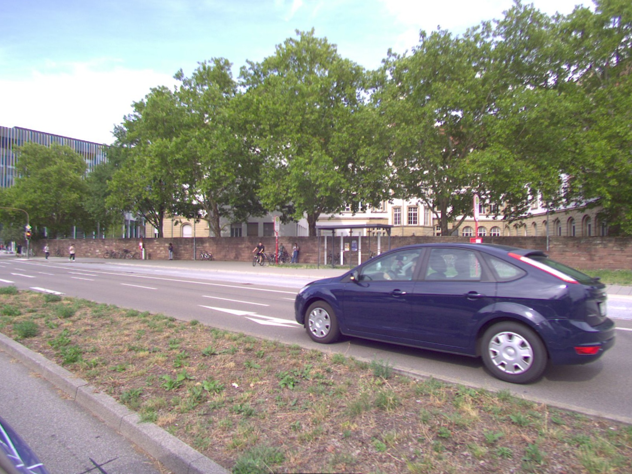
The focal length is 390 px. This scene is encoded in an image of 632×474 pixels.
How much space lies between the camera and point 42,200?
51.0 metres

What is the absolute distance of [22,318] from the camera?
7.33 metres

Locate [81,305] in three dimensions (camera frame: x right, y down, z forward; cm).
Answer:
(-522, 149, 878)

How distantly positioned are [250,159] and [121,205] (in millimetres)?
17682

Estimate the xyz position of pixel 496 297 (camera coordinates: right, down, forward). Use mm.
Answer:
(1913, 621, 4191)

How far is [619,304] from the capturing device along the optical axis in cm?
356

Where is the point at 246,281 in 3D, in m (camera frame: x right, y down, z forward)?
(-3.50, 2.19, 19.81)

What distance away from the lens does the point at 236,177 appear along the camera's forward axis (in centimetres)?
3055

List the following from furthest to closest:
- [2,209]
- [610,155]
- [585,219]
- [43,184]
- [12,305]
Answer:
[43,184] → [2,209] → [585,219] → [610,155] → [12,305]

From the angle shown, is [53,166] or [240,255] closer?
[240,255]

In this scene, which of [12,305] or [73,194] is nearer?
[12,305]

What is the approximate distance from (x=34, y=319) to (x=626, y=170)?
90.6 feet

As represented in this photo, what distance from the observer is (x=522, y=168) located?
74.7 feet

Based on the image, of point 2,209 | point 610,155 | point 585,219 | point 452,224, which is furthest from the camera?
point 2,209

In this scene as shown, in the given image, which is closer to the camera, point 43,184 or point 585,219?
point 585,219

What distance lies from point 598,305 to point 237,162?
2762 centimetres

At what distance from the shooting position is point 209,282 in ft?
64.5

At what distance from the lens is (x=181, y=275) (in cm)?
2485

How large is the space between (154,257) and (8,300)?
32.3 metres

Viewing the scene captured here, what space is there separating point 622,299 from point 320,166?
21.8m

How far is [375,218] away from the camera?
6177 centimetres

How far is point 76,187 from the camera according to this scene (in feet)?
174

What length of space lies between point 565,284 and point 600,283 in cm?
28
